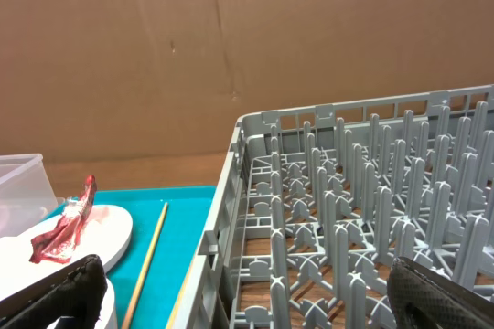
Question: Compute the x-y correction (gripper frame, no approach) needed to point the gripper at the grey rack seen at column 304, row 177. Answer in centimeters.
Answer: It's 9.0cm right and 14.4cm down in the gripper's frame.

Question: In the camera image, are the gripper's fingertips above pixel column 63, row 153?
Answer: No.

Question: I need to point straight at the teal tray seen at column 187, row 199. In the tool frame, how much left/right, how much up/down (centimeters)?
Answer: Move the gripper 9.8cm left and 18.9cm down.

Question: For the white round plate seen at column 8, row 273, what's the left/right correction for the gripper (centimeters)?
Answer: About 28.4cm left.

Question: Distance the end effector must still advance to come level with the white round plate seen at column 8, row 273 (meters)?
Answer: About 0.190m, forward only.

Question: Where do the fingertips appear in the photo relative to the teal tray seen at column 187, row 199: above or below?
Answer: The fingertips appear below the teal tray seen at column 187, row 199 in the photo.

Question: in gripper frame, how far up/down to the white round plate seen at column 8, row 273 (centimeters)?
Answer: Move the gripper 19.4cm down.

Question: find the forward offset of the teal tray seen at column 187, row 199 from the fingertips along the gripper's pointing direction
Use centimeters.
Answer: Close to 35.2cm.

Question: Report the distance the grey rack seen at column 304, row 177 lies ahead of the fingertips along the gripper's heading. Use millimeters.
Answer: Roughly 347mm.

